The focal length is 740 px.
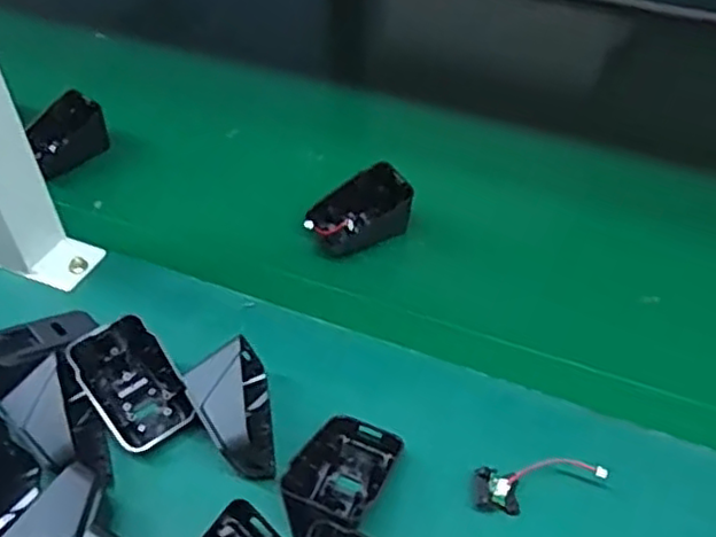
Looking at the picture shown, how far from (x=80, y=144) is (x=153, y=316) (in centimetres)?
19.0

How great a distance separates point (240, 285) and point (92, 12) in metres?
0.64

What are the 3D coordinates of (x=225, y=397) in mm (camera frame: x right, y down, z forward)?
(-70, 68, 394)

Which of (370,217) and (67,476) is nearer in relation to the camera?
(67,476)

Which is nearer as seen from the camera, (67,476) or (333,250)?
(67,476)

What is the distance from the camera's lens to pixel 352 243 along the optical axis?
1.698ft

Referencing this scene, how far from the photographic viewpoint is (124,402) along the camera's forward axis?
43.6 centimetres

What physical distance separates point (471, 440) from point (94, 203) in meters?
0.35

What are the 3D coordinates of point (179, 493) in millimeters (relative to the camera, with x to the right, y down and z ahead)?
(-96, 122, 401)

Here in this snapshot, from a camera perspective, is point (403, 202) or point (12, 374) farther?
point (403, 202)

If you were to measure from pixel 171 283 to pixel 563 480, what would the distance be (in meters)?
0.28

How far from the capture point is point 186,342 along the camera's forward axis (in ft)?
1.61

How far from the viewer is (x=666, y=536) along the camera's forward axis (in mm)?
365

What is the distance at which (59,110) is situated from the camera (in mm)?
603

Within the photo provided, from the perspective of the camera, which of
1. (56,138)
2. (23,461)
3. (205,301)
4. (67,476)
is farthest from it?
(56,138)

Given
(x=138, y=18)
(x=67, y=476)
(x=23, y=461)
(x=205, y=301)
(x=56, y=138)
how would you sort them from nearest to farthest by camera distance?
(x=67, y=476) < (x=23, y=461) < (x=205, y=301) < (x=56, y=138) < (x=138, y=18)

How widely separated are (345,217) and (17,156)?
218 mm

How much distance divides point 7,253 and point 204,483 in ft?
0.75

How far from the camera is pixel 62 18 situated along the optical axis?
104.0 cm

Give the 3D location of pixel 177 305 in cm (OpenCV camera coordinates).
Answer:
(-12.2, 2.5, 50.1)

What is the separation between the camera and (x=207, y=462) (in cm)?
41.1

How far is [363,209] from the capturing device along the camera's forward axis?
0.54 metres

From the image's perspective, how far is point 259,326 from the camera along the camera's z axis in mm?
480
